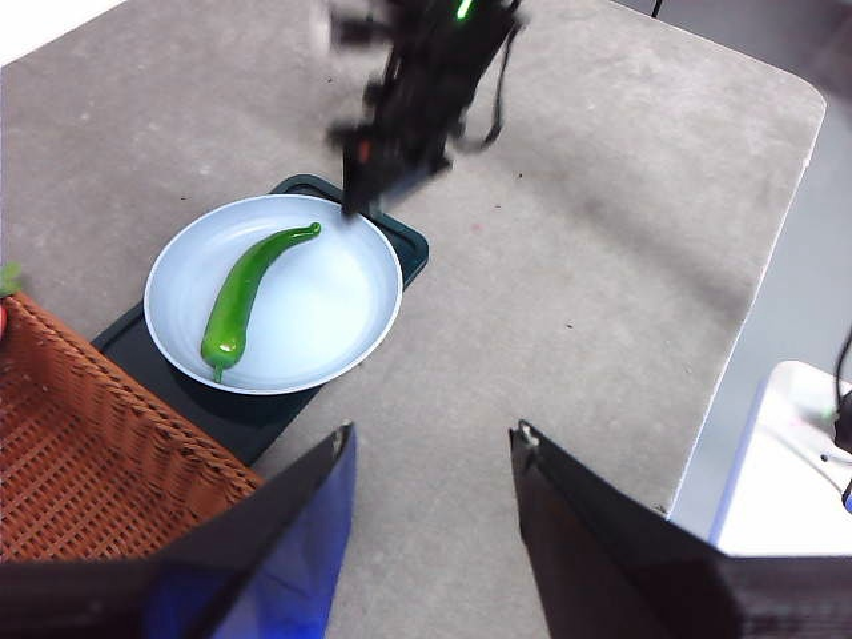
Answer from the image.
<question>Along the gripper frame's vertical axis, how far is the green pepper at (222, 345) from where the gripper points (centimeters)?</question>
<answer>10.4 down</answer>
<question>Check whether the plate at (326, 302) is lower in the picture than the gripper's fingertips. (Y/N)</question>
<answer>N</answer>
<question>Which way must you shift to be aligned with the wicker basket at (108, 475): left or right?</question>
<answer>left</answer>
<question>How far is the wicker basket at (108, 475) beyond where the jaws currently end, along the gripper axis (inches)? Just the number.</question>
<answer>9.3</answer>
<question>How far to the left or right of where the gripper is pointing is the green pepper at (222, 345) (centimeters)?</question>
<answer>15.9 left</answer>
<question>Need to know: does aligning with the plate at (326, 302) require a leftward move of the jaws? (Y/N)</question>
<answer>Y</answer>
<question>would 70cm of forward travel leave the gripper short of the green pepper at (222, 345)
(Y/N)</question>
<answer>N</answer>
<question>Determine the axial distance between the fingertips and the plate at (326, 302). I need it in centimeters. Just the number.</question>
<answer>37.5</answer>
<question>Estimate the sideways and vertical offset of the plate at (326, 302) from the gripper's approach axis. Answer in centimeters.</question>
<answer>9.4 left / 9.5 down</answer>
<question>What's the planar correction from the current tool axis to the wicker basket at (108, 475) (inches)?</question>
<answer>8.8 left / 6.8 down</answer>
